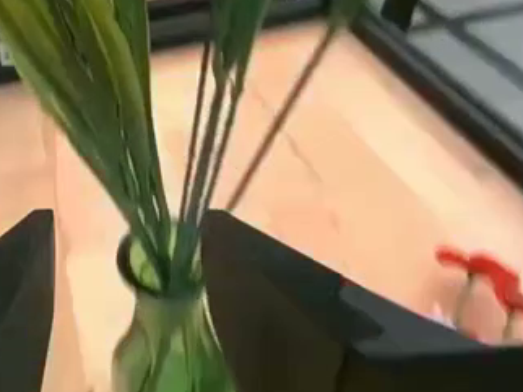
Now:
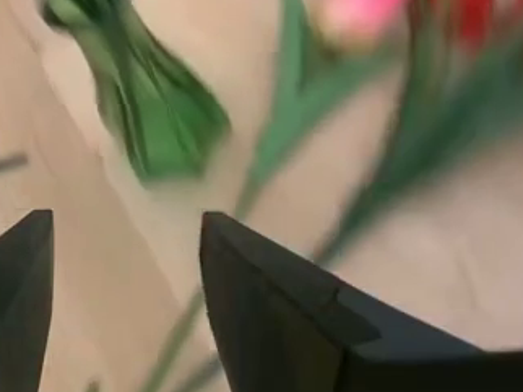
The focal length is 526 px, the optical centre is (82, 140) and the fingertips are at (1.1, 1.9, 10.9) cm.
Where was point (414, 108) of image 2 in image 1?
out of view
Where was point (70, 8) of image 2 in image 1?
[147, 267]
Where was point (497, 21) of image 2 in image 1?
out of view
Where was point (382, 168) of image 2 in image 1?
out of view
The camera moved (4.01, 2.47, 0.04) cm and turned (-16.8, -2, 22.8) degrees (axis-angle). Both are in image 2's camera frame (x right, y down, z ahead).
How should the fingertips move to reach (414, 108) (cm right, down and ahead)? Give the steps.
Same point in image 1: out of view, so can't triangulate
Estimated depth: about 24.8 cm
Right of the camera = (x - centre x) * depth / focal length = (414 - 82) * 24.8 / 526 = 15.7 cm
Down from the camera = (y - centre y) * depth / focal length = (108 - 140) * 24.8 / 526 = -1.5 cm
From the fingertips = (right, down, depth) - fingertips = (15.7, -1.5, 24.8) - (1.1, 1.9, 10.9) = (14.6, -3.4, 13.9) cm
Would closing now pinch that exact spot? no
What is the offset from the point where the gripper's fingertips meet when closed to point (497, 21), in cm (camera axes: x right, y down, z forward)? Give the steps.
Same point in image 1: out of view, so can't triangulate
Estimated depth: about 23.5 cm
Right of the camera: about 18.8 cm
Down from the camera: about -5.4 cm
From the fingertips = (right, down, depth) - fingertips = (18.8, -5.4, 23.5) - (1.1, 1.9, 10.9) = (17.7, -7.3, 12.6) cm
Would closing now pinch that exact spot? no
